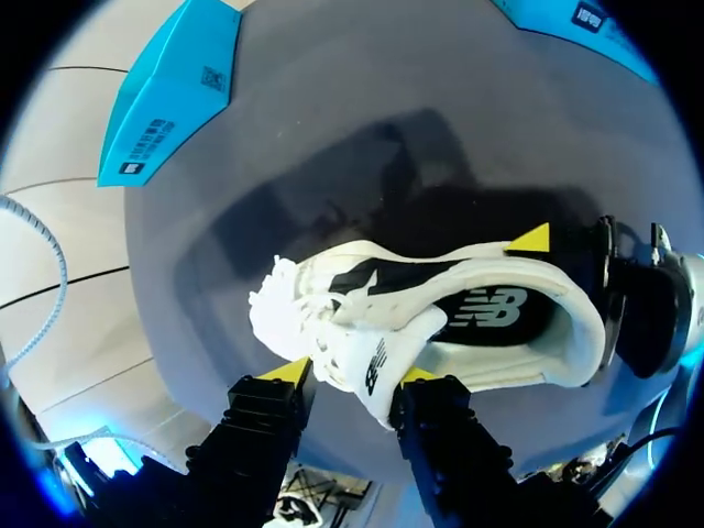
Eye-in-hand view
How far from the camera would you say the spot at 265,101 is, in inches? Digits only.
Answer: 8.8
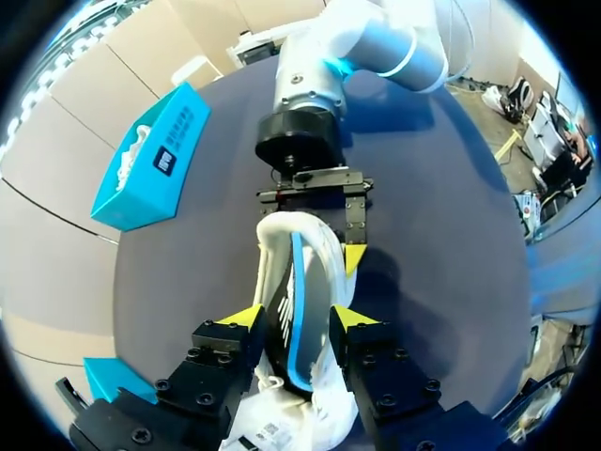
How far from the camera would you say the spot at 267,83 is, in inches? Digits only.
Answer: 17.8
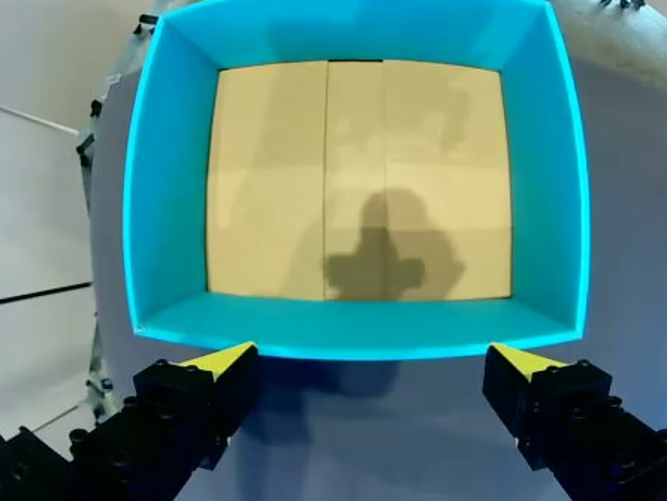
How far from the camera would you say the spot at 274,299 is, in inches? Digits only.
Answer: 13.7
